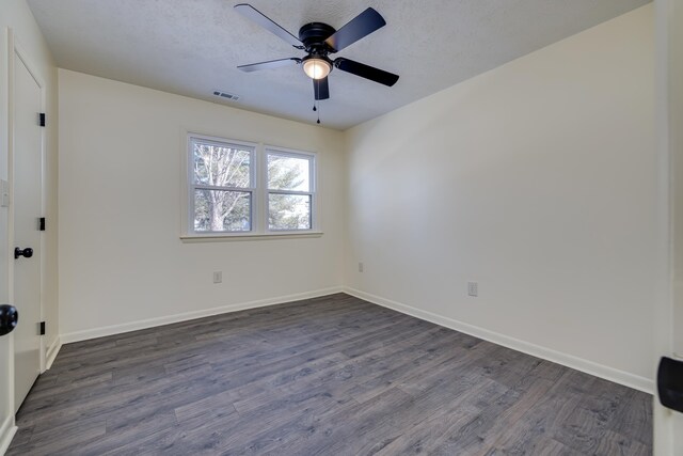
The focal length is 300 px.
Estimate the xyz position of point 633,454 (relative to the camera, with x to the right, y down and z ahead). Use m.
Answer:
(1.42, 1.10, 1.48)

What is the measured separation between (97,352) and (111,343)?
0.19 m

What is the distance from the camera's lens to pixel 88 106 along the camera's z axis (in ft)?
9.37

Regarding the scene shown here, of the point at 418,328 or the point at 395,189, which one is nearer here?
the point at 418,328

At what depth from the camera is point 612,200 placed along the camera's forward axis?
2117 mm

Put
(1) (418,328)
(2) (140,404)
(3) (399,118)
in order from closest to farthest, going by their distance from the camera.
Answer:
(2) (140,404) → (1) (418,328) → (3) (399,118)

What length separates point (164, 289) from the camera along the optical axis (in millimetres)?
3250

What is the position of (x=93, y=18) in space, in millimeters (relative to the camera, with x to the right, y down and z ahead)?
(-1708, -1440, 2094)

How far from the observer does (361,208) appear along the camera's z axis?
14.2ft

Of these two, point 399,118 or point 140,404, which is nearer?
point 140,404

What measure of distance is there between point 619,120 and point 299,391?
2.84m

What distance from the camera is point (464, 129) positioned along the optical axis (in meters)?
2.99

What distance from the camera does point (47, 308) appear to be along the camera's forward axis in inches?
93.7

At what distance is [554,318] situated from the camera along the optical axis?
2.40m

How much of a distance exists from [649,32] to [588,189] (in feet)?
3.35

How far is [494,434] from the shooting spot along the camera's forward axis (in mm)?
1625

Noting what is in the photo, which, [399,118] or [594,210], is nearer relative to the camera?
[594,210]

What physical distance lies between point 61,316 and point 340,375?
261 centimetres

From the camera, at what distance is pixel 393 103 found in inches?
139

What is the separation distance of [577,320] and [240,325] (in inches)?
119

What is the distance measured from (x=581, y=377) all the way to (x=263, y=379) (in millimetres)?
2265

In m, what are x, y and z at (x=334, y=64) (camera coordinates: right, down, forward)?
(-0.05, -1.18, 2.20)

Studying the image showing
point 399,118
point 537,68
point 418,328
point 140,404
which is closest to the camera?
point 140,404
